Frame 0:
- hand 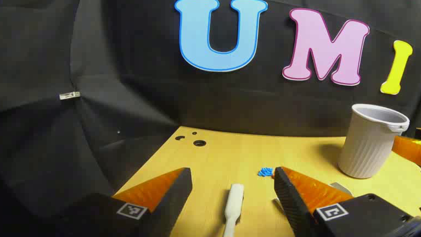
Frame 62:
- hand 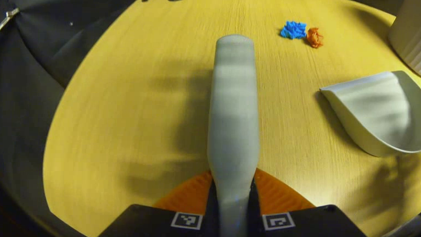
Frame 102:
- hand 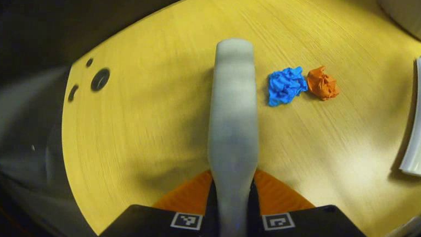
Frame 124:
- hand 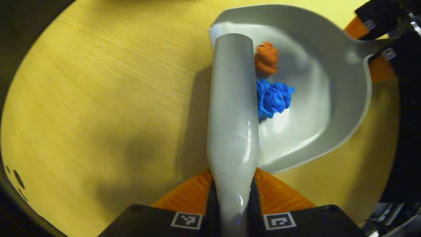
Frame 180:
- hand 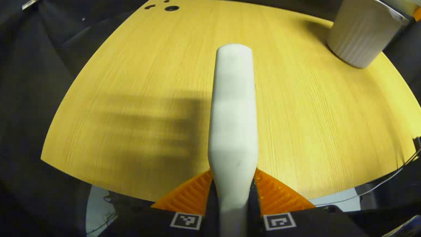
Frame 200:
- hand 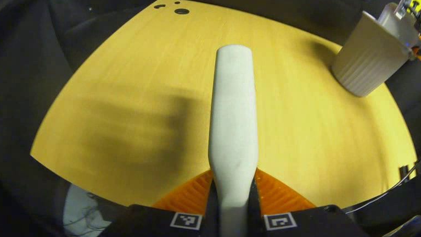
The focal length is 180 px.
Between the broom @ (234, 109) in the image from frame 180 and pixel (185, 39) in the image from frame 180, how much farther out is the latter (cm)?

29.9cm.

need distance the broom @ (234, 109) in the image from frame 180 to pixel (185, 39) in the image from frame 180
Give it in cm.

38.7cm.

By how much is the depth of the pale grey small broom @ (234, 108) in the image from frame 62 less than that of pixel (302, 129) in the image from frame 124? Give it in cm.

4.4cm.

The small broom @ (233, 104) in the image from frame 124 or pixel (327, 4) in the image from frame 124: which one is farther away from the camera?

Pixel (327, 4) in the image from frame 124.

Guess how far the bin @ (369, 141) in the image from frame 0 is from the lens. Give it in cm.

31.9cm.

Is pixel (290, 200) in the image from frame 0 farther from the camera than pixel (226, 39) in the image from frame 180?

Nope.

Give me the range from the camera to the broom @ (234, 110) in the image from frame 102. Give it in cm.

11.9cm.

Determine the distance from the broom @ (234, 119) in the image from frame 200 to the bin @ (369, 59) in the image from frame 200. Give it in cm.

49.4cm.

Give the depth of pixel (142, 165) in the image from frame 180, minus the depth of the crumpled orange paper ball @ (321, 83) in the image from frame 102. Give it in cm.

9.5cm.

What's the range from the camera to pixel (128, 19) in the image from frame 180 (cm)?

49.6cm.

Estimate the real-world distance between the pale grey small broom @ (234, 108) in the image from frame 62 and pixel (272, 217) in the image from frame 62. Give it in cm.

8.5cm.

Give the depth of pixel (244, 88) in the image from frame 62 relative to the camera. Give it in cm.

12.9cm.

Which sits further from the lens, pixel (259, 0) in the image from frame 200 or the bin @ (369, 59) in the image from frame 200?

Pixel (259, 0) in the image from frame 200.

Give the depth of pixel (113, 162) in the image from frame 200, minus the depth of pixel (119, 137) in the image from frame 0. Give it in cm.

-52.7cm.

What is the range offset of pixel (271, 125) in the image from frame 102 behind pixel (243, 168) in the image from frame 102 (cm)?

7.1cm.

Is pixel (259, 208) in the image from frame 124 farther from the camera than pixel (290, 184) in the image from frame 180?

Nope.

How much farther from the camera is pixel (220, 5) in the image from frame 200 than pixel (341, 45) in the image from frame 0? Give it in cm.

17.7cm.

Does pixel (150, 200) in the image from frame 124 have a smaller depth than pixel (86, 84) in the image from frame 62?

Yep.

